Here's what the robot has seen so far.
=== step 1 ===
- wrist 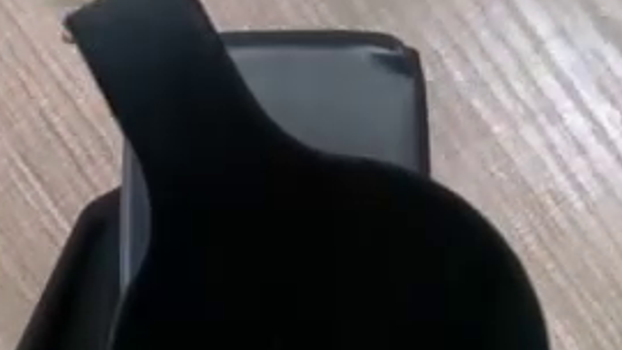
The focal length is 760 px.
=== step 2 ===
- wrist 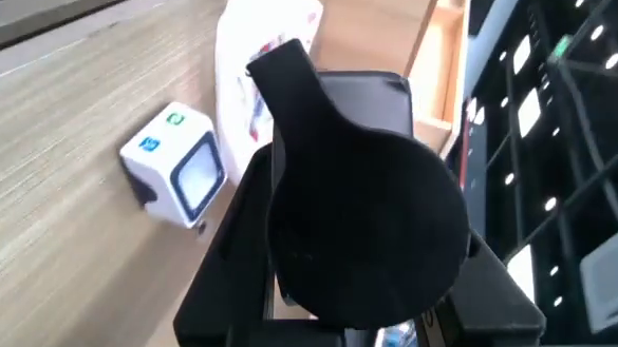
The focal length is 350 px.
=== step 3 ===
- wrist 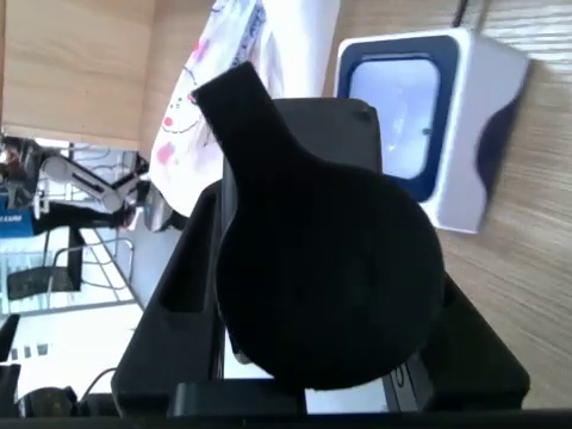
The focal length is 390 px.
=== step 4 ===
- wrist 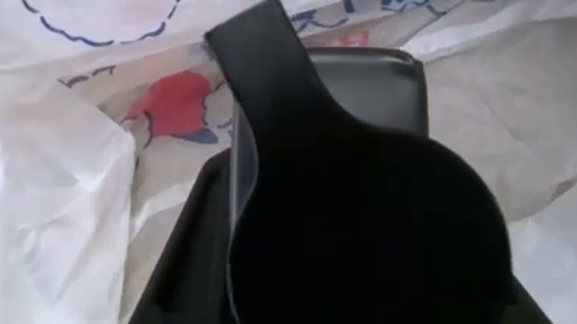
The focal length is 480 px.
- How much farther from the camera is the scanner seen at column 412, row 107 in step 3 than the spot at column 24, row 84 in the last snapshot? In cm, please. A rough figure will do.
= 3
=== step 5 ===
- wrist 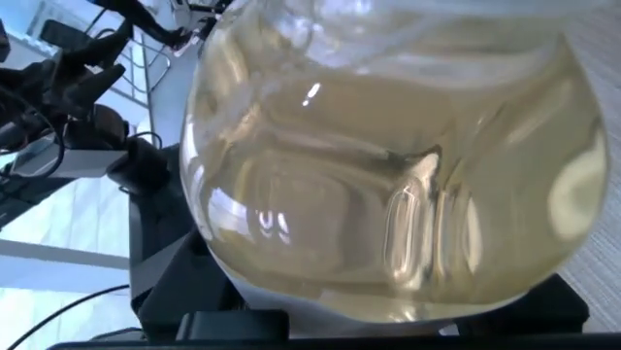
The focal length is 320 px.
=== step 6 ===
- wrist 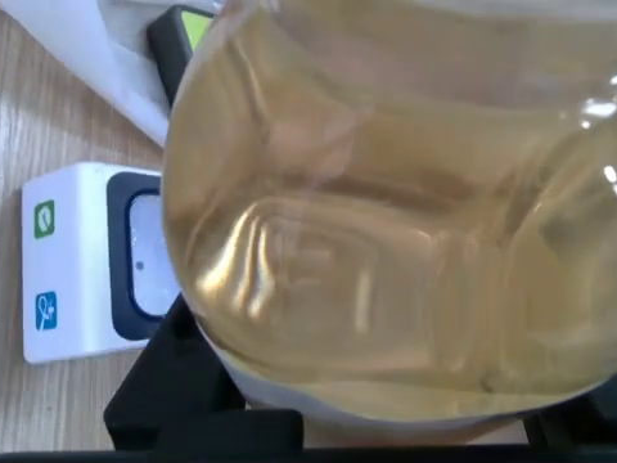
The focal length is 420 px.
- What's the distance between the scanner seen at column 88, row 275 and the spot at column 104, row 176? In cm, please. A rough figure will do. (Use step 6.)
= 5
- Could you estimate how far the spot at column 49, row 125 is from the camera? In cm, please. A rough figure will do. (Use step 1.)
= 20
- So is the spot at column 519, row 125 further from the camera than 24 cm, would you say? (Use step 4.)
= No
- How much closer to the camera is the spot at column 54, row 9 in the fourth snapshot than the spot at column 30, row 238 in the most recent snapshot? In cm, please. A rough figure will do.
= 4
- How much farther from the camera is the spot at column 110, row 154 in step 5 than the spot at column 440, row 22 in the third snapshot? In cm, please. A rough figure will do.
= 20
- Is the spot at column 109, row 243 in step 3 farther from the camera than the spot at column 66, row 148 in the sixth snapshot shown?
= Yes
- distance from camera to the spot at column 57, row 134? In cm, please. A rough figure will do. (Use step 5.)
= 43
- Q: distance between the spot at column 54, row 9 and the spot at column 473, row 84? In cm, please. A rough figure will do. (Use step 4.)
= 15
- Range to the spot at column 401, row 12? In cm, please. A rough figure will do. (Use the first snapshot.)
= 20
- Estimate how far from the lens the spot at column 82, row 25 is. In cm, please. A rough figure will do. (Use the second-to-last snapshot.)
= 310
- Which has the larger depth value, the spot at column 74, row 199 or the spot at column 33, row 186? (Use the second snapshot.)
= spot at column 74, row 199
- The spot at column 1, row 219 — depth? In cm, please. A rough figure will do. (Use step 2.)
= 25
